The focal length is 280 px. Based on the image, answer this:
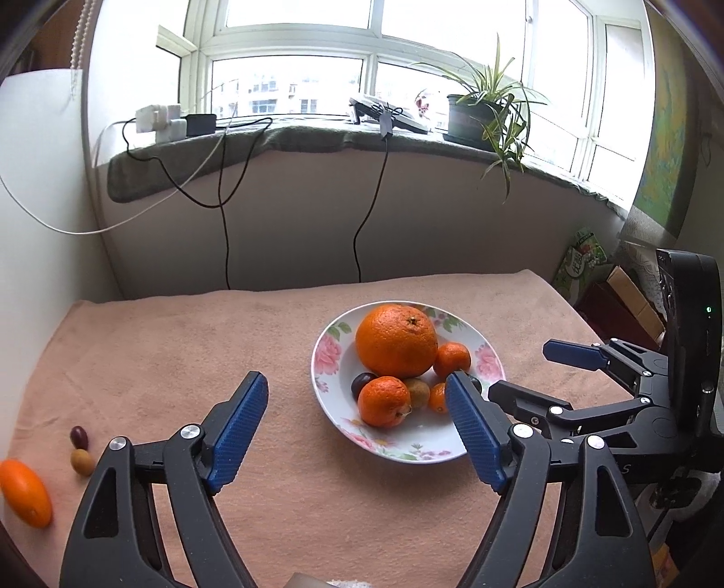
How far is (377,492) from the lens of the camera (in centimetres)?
16.7

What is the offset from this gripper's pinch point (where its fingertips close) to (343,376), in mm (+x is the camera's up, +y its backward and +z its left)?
(-31, -107, 11)

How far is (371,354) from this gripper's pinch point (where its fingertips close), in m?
0.098

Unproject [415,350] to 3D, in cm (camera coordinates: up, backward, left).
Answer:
(-4.0, -22.1, -4.8)

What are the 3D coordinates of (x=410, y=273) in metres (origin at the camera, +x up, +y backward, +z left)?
(0.055, -0.559, -0.109)

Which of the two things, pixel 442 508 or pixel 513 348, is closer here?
pixel 442 508

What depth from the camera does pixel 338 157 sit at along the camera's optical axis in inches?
15.42

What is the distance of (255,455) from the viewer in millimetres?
183

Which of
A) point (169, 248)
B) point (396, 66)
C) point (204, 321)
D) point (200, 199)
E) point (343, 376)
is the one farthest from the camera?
point (396, 66)

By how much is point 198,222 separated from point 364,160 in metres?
0.288

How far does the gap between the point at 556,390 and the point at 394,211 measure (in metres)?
0.378

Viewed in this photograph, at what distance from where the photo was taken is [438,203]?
0.482 m

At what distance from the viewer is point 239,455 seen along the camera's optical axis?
0.077 meters

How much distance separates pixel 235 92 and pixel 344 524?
4.288 feet

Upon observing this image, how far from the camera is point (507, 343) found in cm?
30.6

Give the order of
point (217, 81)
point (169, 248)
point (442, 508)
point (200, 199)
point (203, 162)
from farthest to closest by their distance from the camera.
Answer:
point (217, 81) → point (169, 248) → point (200, 199) → point (203, 162) → point (442, 508)

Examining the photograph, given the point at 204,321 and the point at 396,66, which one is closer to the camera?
the point at 204,321

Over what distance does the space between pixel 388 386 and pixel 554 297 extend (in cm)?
38.3

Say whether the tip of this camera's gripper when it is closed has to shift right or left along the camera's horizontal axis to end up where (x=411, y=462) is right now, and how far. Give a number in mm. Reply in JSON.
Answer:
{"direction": "right", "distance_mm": 37}

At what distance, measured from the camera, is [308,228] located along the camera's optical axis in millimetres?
445

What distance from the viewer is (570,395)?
0.774 ft

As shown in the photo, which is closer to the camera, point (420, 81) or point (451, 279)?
point (451, 279)

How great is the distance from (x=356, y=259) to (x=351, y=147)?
20.1cm

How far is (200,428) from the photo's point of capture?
0.232ft

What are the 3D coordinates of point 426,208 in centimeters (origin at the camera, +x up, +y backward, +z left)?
(17.0, -48.3, -13.0)

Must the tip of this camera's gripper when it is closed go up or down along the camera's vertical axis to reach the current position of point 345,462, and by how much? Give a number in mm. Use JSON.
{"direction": "down", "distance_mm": 89}

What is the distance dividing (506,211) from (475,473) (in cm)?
54.6
